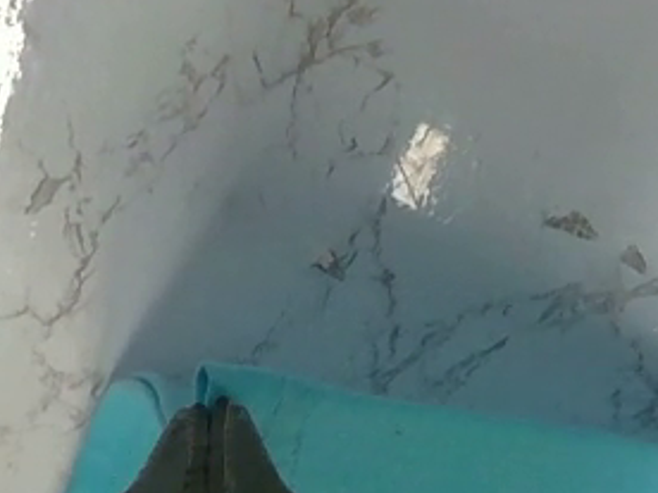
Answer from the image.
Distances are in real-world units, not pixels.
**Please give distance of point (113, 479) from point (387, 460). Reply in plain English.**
The segment joining point (113, 479) and point (387, 460) has a length of 2.9 inches.

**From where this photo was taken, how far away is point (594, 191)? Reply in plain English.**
From the lens, point (594, 191) is about 9.6 inches away.

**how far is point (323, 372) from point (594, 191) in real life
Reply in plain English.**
Measured point to point, point (594, 191) and point (323, 372) are 3.2 inches apart.

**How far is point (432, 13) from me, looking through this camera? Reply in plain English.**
Measured from the camera, point (432, 13) is 8.7 inches away.

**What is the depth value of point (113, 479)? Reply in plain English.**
The depth of point (113, 479) is 9.7 inches.

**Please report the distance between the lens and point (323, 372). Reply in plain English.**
The depth of point (323, 372) is 9.8 inches.

